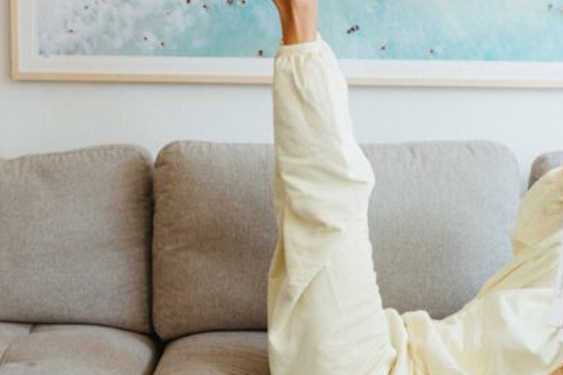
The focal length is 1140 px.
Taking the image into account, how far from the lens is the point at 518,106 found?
285 centimetres

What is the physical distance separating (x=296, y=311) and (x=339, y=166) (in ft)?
0.88

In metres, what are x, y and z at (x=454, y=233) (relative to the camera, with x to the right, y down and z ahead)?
(0.38, 0.10, 2.50)

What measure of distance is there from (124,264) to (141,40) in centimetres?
59

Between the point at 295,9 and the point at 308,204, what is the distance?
34cm

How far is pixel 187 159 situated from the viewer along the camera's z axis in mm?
2576

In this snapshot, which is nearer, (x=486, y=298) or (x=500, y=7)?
(x=486, y=298)

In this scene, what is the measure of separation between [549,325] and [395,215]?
25.3 inches

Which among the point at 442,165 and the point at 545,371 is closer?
the point at 545,371

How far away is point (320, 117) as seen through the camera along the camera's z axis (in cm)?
194

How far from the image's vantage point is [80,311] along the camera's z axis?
257 cm

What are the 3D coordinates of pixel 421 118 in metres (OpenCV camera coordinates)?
(0.35, -0.17, 2.85)

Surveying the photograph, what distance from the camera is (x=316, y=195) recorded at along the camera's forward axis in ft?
6.45

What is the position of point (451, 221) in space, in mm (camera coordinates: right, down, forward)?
(377, 75, 2508)

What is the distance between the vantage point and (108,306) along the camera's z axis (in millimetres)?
2569

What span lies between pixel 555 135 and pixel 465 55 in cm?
31

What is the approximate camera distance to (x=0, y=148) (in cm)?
290

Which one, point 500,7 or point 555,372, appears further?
point 500,7

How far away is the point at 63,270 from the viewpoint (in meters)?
2.56

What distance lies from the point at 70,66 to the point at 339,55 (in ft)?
2.17

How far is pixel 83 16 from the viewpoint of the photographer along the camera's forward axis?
9.29 ft
